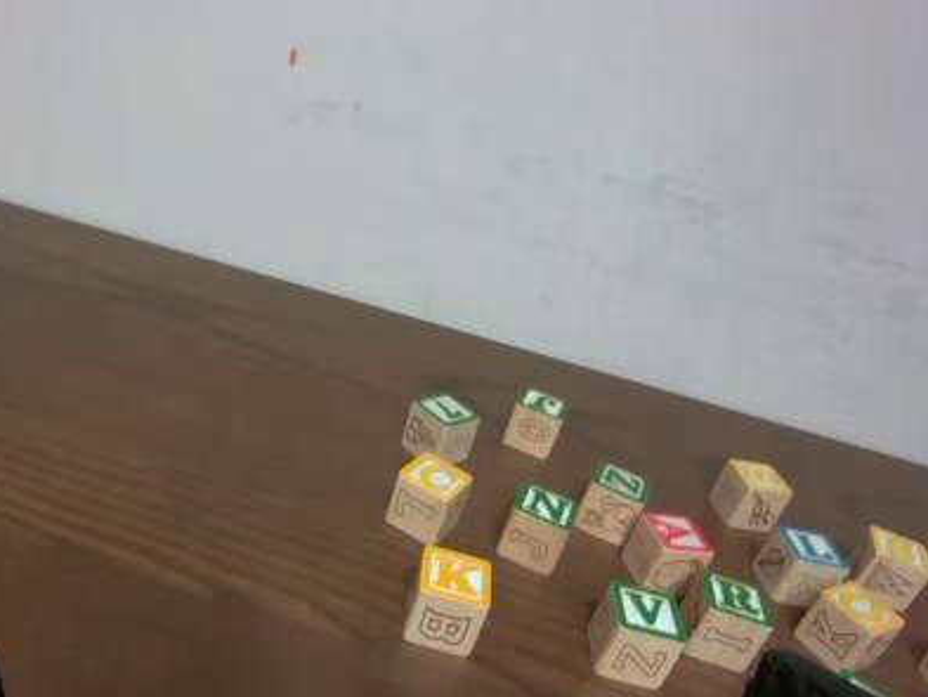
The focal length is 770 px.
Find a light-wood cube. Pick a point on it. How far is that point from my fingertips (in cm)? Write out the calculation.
Where the fingertips would meet: pixel (361, 696), depth ≈ 9.5 cm
Light-wood cube: pixel (638, 634), depth ≈ 32.0 cm
Ahead = object depth − fingertip depth = 32.0 − 9.5 = 22.5 cm
Right of the fingertips ≈ 11.4 cm
Down from the fingertips ≈ 5.4 cm
Distance = √(ahead² + right² + down²) = √(22.5² + 11.4² + 5.4²) = 25.8 cm
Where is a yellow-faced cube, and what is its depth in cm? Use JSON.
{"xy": [848, 627], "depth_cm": 36.1}
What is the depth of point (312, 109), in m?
0.57
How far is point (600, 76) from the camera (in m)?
0.52
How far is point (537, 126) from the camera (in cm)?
54.3
